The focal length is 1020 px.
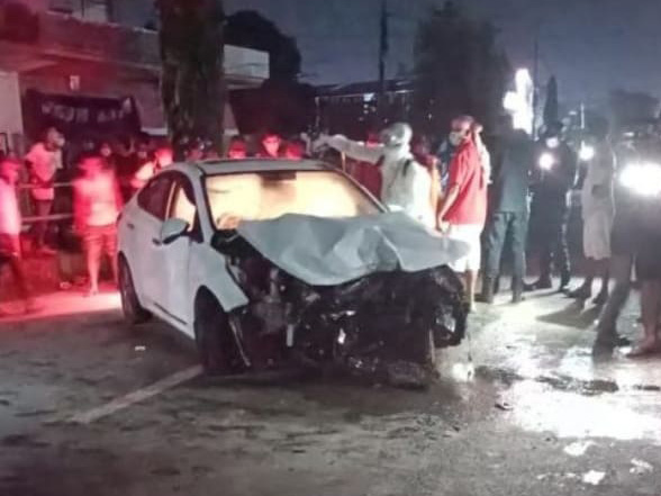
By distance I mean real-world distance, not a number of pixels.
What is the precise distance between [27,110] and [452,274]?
11865mm

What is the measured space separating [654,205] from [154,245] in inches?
165

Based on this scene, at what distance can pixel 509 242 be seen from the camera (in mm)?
11308

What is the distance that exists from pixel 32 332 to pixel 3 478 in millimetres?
4320

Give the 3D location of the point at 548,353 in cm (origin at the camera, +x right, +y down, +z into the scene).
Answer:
(183, 89, 862)

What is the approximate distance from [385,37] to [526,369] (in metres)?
30.1

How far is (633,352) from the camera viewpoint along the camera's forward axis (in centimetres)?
843

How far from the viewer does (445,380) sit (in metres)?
7.62

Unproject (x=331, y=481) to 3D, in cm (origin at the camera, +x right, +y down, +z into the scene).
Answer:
(0, 124, 542)

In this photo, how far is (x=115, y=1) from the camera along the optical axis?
25141 millimetres

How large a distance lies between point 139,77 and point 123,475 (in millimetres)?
16437

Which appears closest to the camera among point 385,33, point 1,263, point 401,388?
point 401,388

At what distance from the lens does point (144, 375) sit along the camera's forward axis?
26.0 ft

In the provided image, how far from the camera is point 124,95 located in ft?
71.2

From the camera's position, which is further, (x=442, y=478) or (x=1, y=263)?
(x=1, y=263)

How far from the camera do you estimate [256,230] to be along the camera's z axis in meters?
7.62

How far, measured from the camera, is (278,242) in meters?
7.50

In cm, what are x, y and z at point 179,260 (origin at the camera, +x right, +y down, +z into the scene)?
(-122, 10, 824)

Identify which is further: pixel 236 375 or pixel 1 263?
pixel 1 263

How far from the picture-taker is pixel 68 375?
7939 millimetres

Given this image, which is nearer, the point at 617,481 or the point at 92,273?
the point at 617,481

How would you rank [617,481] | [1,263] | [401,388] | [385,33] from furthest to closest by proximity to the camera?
1. [385,33]
2. [1,263]
3. [401,388]
4. [617,481]

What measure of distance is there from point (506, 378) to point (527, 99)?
3420 cm
